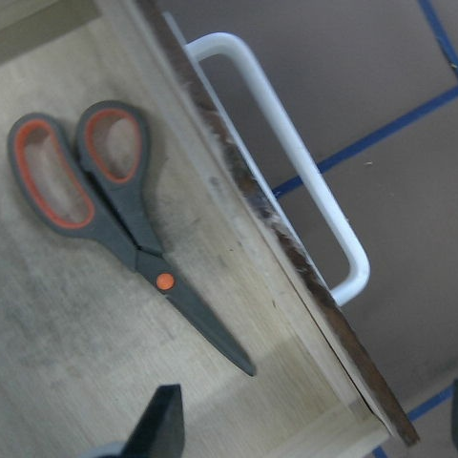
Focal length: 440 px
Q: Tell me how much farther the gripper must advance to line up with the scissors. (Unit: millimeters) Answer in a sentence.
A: Looking down the gripper's axis, the fingertips are behind the scissors by 99 millimeters.
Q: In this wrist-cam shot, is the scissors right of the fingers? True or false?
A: false
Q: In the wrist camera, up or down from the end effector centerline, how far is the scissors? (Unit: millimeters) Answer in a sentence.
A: In end-effector coordinates, the vertical delta from the gripper's pointing axis to the scissors is 72 millimeters up.
